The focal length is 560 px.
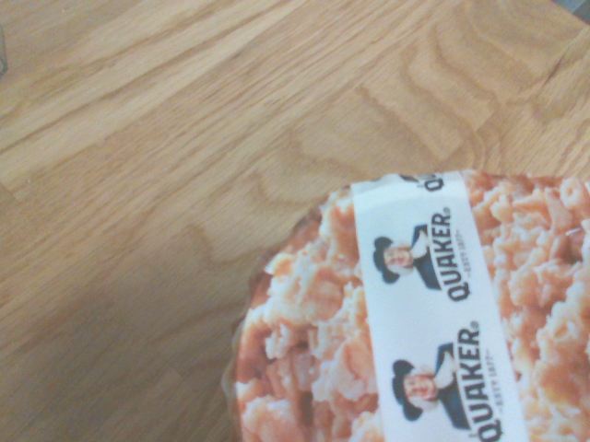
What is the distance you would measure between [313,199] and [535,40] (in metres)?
0.15

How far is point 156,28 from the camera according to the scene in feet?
0.87

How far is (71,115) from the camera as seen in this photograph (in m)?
0.24

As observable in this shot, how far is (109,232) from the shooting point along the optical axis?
8.32 inches

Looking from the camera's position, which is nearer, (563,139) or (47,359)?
(47,359)

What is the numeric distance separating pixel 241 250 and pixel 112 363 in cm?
6.0

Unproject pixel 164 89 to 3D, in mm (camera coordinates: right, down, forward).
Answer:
(-58, -56, 247)

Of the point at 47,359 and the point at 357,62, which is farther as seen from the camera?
the point at 357,62

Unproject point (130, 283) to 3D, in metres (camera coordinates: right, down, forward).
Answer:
(-0.060, 0.024, 0.202)

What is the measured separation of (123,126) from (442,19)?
16.4cm

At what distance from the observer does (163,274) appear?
20.5 centimetres

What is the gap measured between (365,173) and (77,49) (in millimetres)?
141

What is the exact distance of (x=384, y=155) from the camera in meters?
0.24

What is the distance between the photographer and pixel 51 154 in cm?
22.6

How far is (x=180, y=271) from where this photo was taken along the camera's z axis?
8.10 inches

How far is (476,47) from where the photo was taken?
10.76 inches
